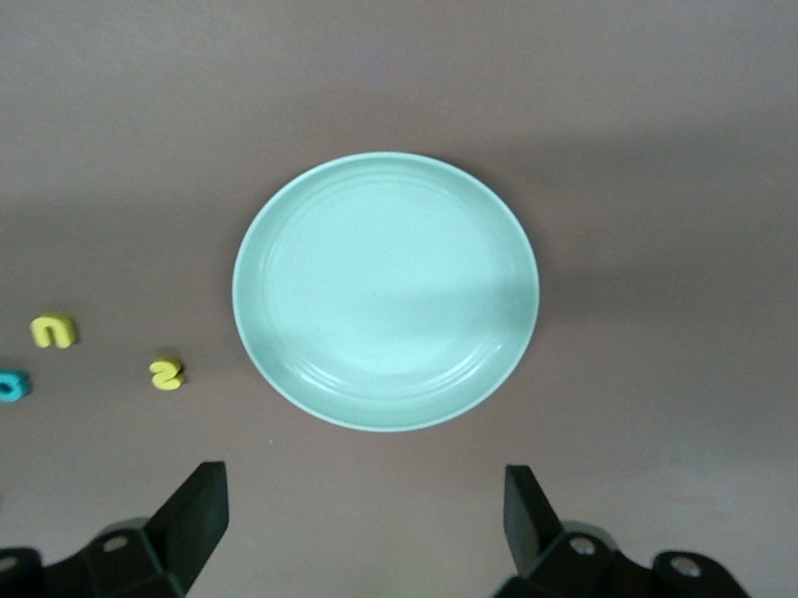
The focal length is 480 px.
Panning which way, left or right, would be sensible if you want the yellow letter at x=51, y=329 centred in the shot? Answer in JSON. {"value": "left"}
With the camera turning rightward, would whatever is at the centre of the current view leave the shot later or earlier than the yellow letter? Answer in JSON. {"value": "later"}
